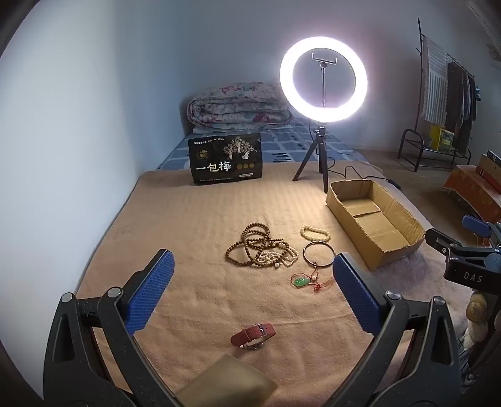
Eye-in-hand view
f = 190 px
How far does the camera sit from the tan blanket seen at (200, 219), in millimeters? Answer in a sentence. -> The camera is separated from the tan blanket seen at (200, 219) by 483 millimeters.
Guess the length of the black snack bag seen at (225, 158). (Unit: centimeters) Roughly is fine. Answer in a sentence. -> The physical length of the black snack bag seen at (225, 158) comes to roughly 24 centimeters.
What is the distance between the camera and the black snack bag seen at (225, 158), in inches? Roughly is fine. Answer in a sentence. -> Seen from the camera, the black snack bag seen at (225, 158) lies at a depth of 24 inches.
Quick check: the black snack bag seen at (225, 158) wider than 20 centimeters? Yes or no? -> No
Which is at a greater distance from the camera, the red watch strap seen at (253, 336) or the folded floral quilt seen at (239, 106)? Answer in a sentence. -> In terms of distance to the camera, between the red watch strap seen at (253, 336) and the folded floral quilt seen at (239, 106) the larger belongs to the folded floral quilt.
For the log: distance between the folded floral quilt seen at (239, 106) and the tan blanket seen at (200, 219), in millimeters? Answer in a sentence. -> The vector from the folded floral quilt seen at (239, 106) to the tan blanket seen at (200, 219) has a length of 954 millimeters.
